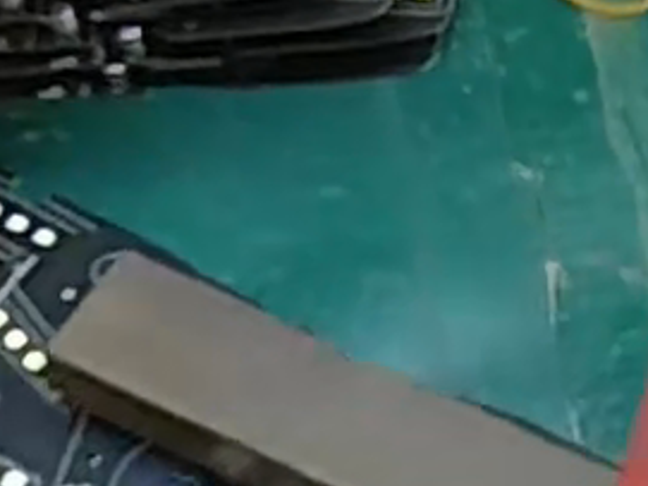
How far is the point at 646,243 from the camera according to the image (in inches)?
14.06

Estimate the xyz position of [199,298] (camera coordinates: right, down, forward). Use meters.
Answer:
(-0.025, 0.011, 0.329)

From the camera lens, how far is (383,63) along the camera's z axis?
0.391m

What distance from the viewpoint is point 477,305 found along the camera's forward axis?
0.347m

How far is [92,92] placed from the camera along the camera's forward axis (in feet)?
1.266

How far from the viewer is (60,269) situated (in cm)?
35.1

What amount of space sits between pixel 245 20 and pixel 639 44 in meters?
0.101

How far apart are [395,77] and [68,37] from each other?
80 mm

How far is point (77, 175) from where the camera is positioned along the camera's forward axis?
36.9cm

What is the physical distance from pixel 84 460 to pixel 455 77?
0.441 feet

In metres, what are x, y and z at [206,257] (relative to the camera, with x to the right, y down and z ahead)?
(-0.026, 0.003, 0.354)

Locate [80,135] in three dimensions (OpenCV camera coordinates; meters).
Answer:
(-0.057, -0.026, 0.377)

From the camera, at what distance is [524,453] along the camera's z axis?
29.8cm

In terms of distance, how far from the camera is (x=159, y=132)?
0.380m

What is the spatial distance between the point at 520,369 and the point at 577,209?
49 mm

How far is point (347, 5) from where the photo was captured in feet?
1.261
